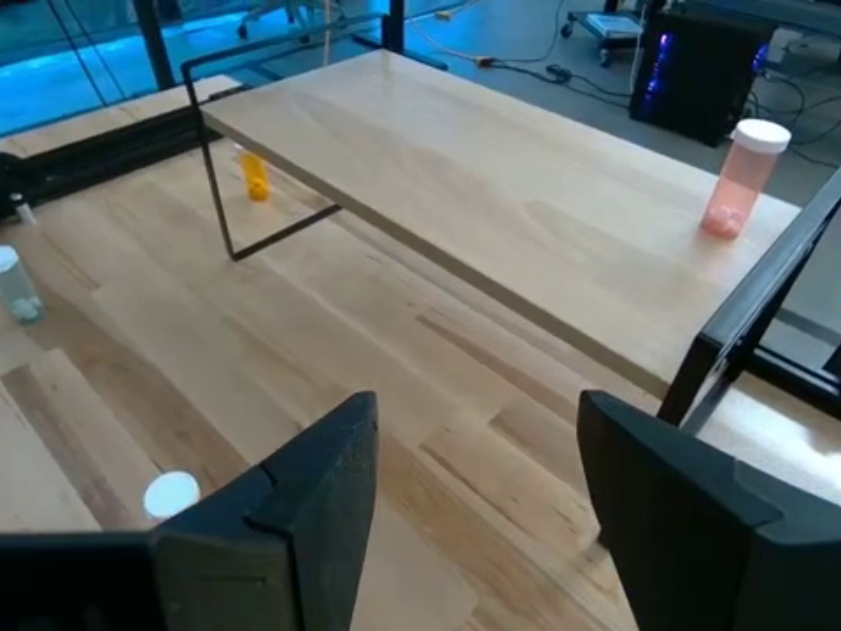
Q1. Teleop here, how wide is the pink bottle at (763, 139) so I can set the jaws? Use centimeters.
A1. 2.4 centimeters

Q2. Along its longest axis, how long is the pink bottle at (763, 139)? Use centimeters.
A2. 6.5 centimeters

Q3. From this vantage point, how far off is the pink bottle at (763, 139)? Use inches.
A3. 11.5 inches

